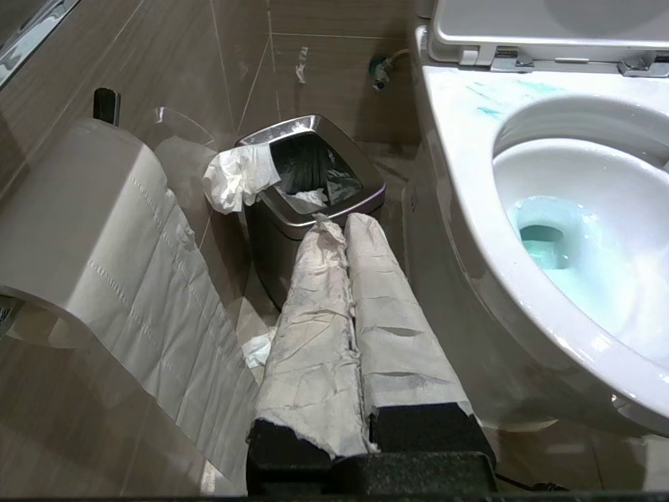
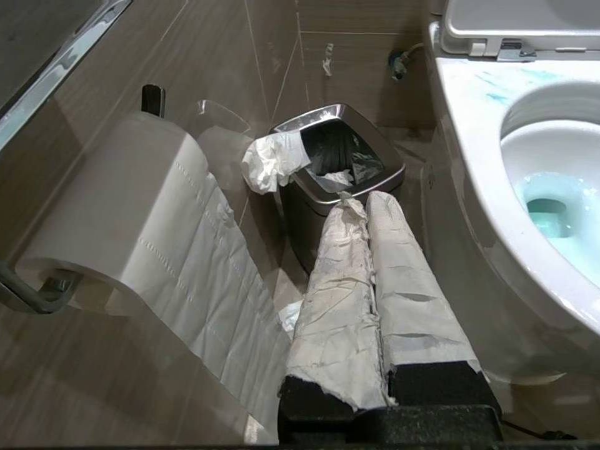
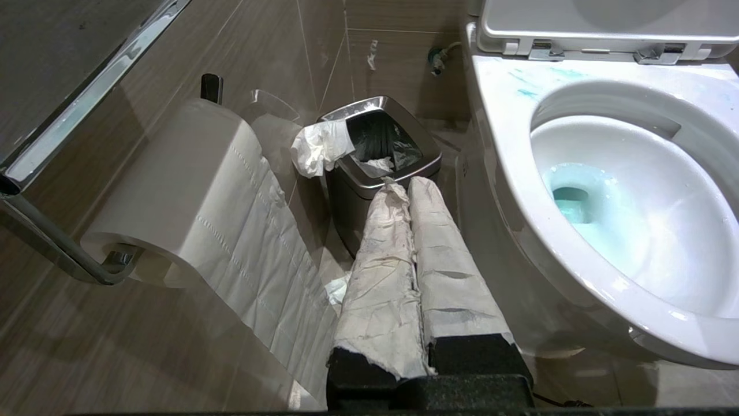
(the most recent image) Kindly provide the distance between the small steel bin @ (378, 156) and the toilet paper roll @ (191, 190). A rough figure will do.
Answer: 662 millimetres
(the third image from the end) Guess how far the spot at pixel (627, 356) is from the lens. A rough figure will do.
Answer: 386 millimetres
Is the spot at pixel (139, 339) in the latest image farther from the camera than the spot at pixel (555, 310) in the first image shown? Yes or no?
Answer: no
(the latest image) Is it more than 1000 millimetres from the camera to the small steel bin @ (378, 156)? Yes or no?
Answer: no
